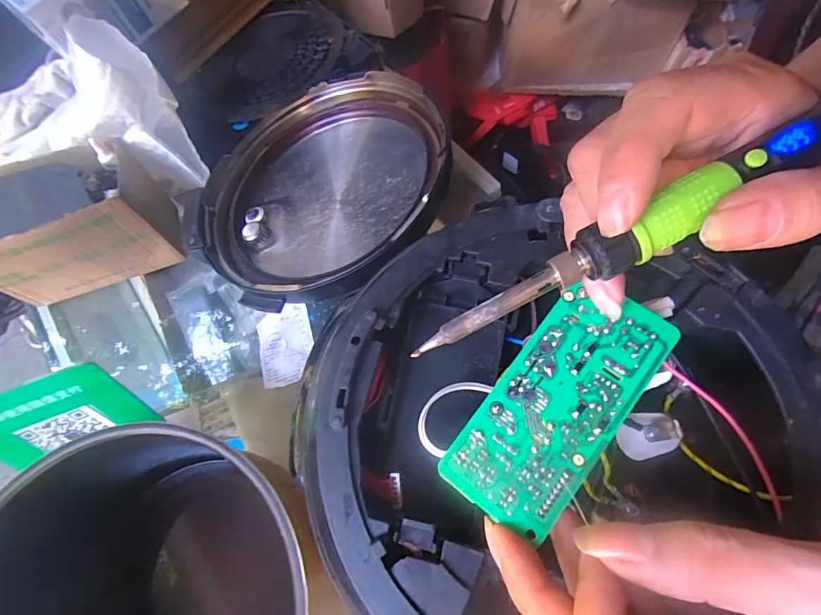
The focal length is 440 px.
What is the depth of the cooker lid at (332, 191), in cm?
43.1
